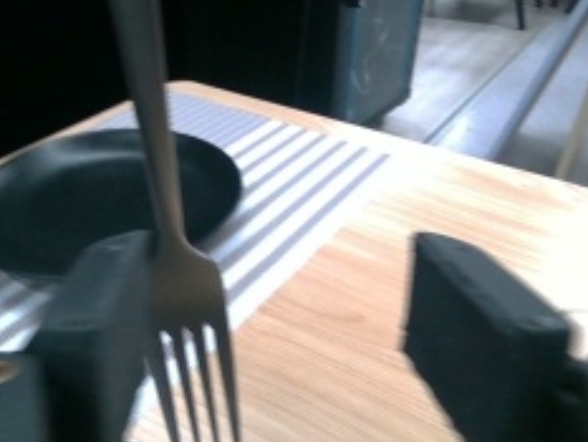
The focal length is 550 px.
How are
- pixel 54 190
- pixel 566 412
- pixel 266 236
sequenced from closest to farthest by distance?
pixel 566 412, pixel 266 236, pixel 54 190

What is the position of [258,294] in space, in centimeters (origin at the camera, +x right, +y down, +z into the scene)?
(-2.4, 4.8, 36.0)

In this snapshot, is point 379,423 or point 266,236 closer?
point 379,423

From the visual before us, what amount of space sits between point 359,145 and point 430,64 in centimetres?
228.2

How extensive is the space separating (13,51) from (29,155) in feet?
2.820

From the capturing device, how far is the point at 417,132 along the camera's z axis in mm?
2059

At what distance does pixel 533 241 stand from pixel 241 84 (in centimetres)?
128.7

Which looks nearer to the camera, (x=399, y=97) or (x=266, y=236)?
(x=266, y=236)

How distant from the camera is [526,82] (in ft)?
8.171

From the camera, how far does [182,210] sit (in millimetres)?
423

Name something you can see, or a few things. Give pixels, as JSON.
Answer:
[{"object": "fork", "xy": [172, 221]}]

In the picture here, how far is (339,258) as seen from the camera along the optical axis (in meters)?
0.393

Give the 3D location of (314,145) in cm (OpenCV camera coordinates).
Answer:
(1.8, -7.3, 53.8)

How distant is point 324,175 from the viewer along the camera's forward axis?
0.490 metres

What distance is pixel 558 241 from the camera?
422 millimetres

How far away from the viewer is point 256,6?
1449 millimetres

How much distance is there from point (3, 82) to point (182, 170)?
91.6cm

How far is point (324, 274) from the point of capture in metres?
0.380
